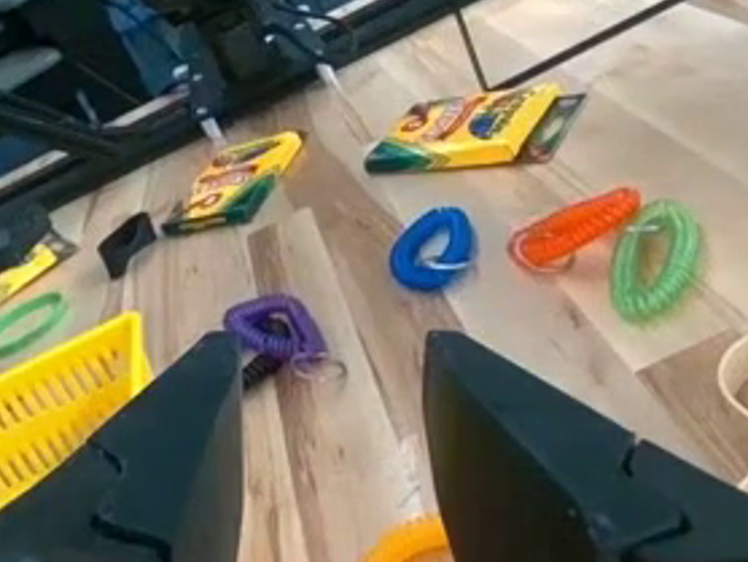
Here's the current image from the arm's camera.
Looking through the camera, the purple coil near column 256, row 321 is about 42.2 centimeters away.
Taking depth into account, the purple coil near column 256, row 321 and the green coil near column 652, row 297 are 18.0 centimeters apart.
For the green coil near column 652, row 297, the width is 3.2 centimeters.
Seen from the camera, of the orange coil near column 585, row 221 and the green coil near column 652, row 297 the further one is the orange coil.
